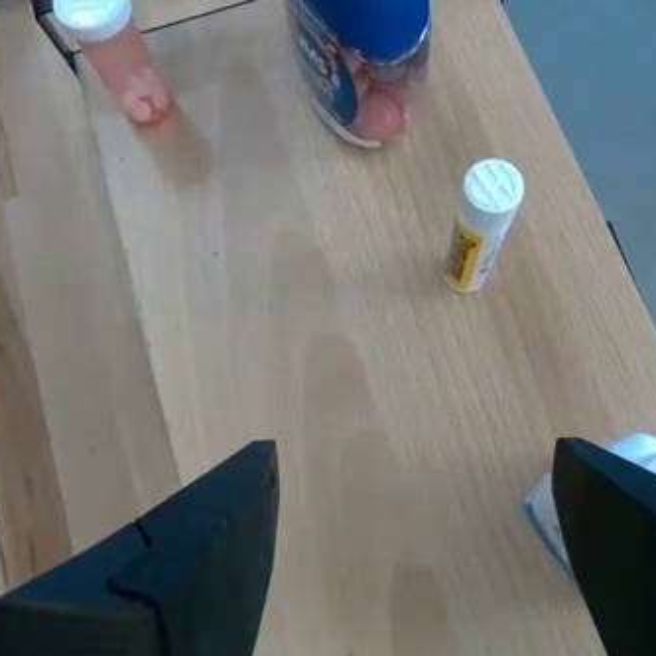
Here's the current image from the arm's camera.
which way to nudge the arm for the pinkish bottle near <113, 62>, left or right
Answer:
left
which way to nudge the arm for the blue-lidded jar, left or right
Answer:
left
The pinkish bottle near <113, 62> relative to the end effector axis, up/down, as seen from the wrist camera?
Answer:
7.5 cm up
